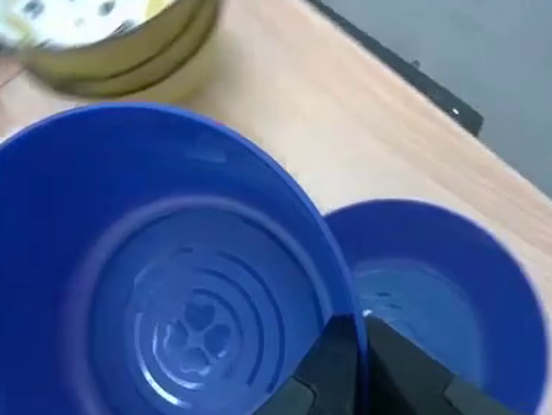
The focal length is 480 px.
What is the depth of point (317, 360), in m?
0.082
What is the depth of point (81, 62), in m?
0.217
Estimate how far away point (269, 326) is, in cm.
14.1
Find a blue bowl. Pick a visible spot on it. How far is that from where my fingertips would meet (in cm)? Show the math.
Where the fingertips would meet: pixel (357, 333), depth ≈ 10.9 cm
Blue bowl: pixel (441, 282), depth ≈ 23.5 cm
Ahead = object depth − fingertip depth = 23.5 − 10.9 = 12.6 cm
Right of the fingertips ≈ 5.4 cm
Down from the fingertips ≈ -0.3 cm
Straight-line distance = √(ahead² + right² + down²) = √(12.6² + 5.4² + (-0.3)²) = 13.7 cm
